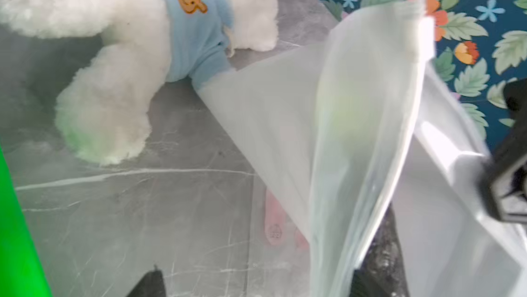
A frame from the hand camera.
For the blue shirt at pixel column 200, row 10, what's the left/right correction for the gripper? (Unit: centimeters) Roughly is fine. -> 7 centimetres to the left
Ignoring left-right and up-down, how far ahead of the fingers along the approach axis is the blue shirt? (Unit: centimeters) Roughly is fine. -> 27 centimetres
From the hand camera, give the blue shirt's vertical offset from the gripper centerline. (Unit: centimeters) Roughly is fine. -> 3 centimetres up
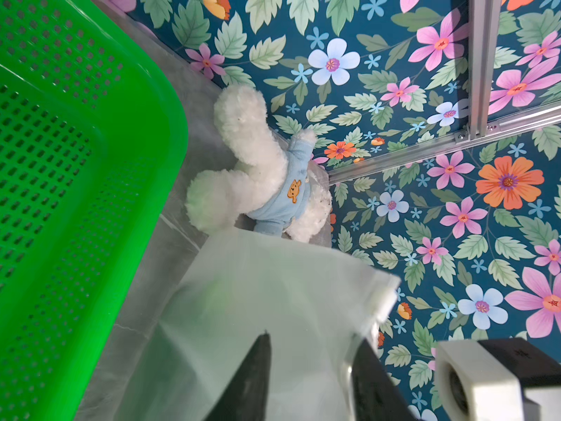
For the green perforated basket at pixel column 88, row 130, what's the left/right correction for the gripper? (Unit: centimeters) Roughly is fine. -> 23 centimetres to the left
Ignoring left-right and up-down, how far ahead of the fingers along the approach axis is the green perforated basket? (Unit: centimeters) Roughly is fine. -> 19 centimetres
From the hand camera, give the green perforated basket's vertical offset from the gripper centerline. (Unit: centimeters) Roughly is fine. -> 5 centimetres up
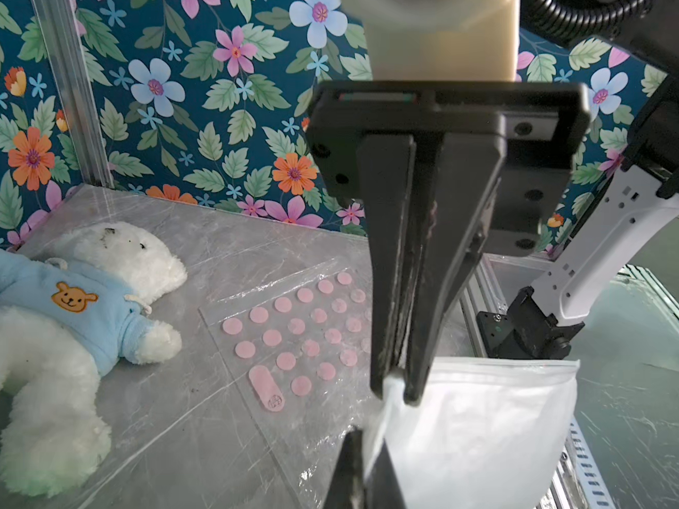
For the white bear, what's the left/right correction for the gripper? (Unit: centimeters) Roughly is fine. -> 32 centimetres to the left
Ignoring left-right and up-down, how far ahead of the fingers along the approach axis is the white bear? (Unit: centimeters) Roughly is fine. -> 22 centimetres
